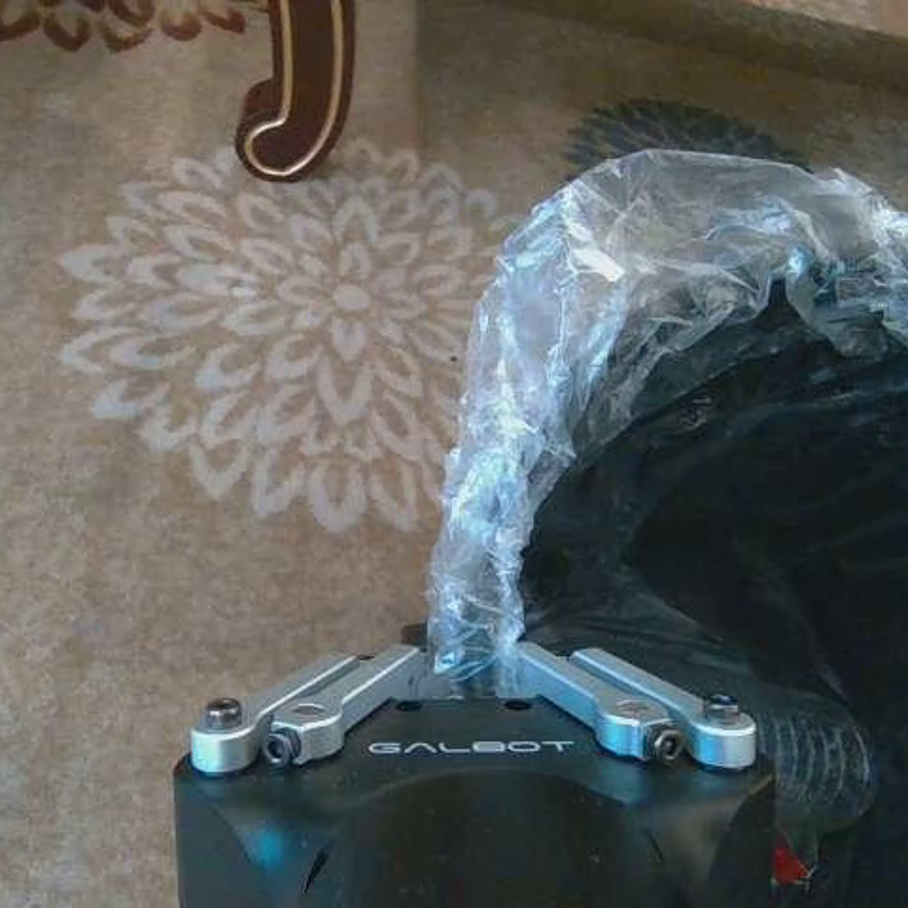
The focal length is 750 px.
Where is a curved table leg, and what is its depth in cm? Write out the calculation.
Position in the image: (294, 114)
Edge pixels: (269, 79), (348, 99)
Apparent size = sqrt((348 - 269)^2 + (99 - 79)^2) = 81 px
True size ≈ 6.8 cm
Depth = focal length * true size / apparent size = 750 * 6.8 / 81 = 63.0 cm
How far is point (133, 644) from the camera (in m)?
0.44
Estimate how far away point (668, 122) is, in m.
0.91
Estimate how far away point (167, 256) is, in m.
0.62
